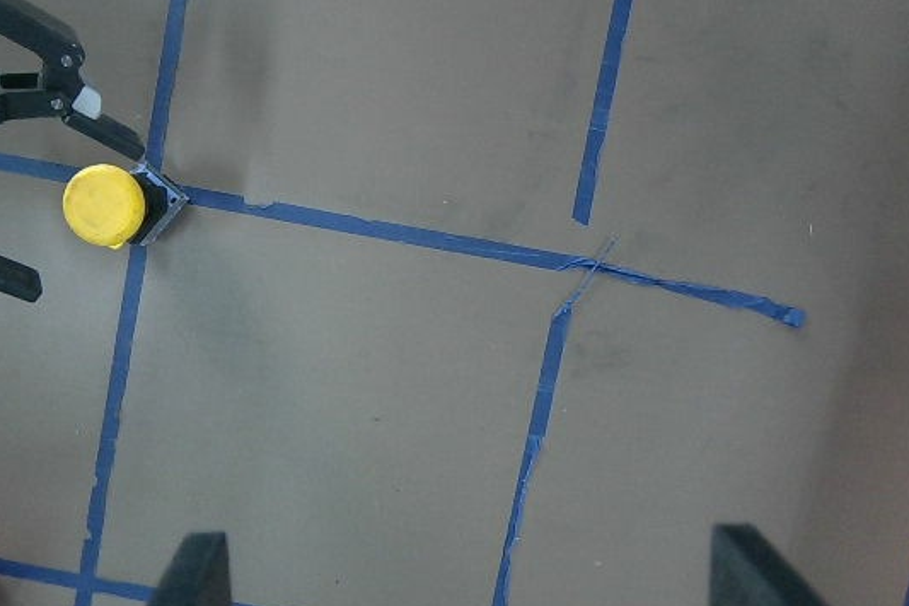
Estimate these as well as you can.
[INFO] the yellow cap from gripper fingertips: 282 millimeters
